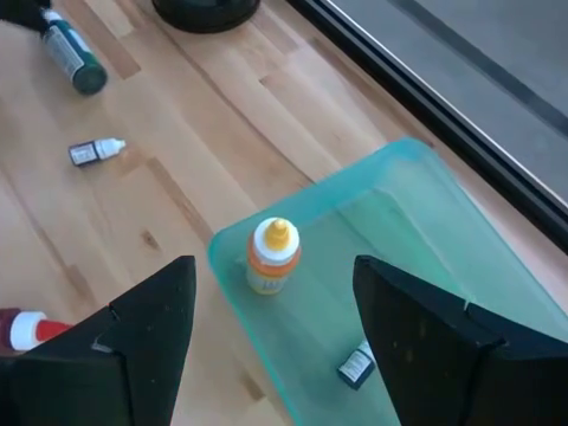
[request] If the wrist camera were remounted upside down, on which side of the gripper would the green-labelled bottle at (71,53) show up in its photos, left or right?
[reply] right
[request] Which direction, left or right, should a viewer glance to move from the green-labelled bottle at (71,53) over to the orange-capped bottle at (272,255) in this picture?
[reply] right
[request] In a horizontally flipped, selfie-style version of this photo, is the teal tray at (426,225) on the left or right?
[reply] left
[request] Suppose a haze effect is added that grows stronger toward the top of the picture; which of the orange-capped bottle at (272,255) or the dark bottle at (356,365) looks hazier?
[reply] the orange-capped bottle
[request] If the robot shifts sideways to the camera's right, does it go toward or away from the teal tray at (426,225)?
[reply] toward
